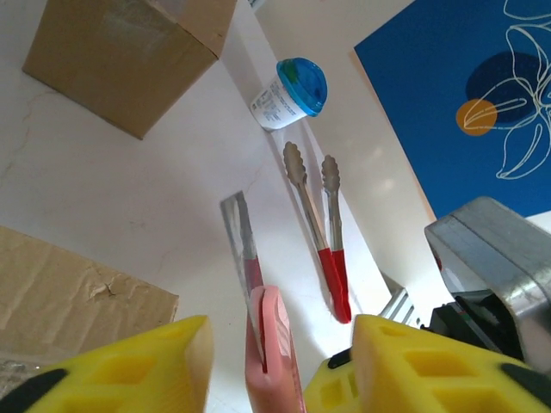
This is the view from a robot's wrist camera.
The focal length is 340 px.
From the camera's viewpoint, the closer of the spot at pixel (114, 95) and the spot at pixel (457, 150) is the spot at pixel (114, 95).
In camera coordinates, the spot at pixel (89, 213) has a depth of 34.0 cm.
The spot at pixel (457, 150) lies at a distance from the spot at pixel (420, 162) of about 6.7 cm.
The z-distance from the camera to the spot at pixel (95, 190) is 35.1 cm.
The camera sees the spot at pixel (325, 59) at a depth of 70.4 cm.
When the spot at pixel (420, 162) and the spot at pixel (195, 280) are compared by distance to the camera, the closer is the spot at pixel (195, 280).
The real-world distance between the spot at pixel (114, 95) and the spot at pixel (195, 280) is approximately 22.0 cm.
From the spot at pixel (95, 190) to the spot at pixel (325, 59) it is 54.1 cm.
